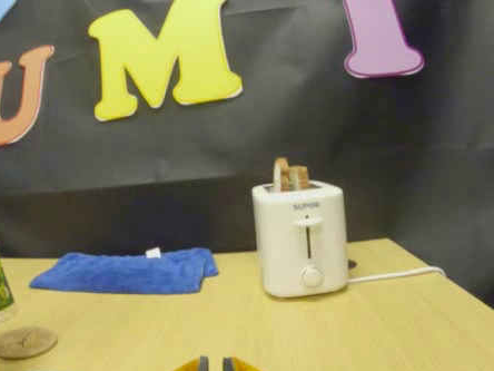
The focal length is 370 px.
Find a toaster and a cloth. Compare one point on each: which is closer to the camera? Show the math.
Toaster: pixel (299, 216), depth ≈ 49.1 cm
Cloth: pixel (170, 272), depth ≈ 68.2 cm
Depths: 49.1 < 68.2
Closer to the camera: toaster
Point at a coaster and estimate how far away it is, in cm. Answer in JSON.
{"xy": [27, 342], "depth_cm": 41.1}
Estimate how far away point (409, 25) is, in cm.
56.4
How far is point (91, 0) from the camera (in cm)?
81.4
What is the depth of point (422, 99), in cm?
61.3
